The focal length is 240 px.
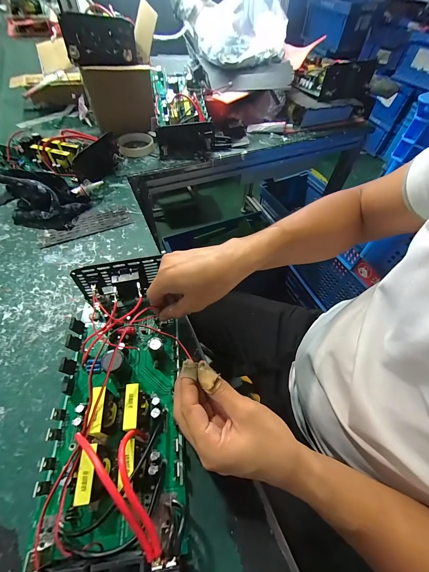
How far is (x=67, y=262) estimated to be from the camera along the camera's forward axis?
0.376 meters

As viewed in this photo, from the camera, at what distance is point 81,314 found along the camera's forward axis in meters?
0.329

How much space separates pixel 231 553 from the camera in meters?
0.209

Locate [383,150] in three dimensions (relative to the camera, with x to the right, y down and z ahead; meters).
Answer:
(1.426, -1.139, 2.011)

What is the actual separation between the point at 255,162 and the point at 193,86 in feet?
0.825

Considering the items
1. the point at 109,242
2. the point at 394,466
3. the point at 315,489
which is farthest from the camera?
the point at 109,242

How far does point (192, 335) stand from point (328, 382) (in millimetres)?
194

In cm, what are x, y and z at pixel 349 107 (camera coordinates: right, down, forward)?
(37.7, -49.8, 66.5)

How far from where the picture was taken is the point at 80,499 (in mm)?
189

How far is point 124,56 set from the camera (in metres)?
0.492

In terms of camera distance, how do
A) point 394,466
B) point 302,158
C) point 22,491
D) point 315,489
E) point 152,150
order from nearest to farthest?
point 315,489, point 22,491, point 394,466, point 152,150, point 302,158

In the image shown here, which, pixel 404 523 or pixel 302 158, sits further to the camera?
pixel 302 158

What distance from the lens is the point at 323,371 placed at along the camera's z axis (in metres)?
0.332

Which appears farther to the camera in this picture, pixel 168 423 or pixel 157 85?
pixel 157 85

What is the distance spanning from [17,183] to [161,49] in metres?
0.685

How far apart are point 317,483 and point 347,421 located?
120 millimetres

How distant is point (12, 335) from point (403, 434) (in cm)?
46.9

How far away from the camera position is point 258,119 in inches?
26.04

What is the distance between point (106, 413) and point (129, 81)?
58.9 centimetres

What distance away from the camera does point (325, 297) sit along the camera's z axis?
2.730 feet

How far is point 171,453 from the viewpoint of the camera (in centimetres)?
24.2

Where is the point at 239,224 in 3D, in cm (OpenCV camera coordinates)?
(12.3, -29.7, 115.0)

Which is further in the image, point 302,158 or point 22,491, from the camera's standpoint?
point 302,158
